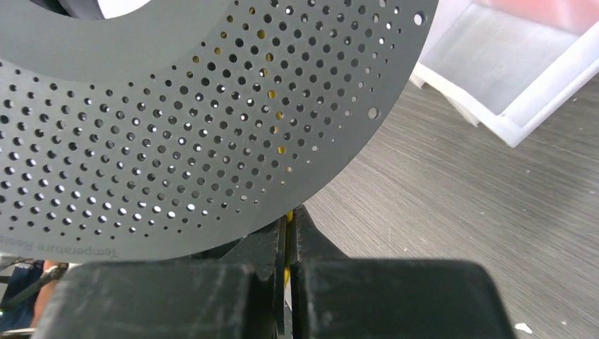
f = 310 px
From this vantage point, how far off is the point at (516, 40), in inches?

12.1 in

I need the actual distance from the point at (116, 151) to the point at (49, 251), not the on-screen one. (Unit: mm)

38 mm

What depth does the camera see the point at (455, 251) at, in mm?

296 mm

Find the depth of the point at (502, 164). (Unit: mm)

288 mm

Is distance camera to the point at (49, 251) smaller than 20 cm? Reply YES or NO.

YES

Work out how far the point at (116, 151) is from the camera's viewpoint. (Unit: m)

0.086 m

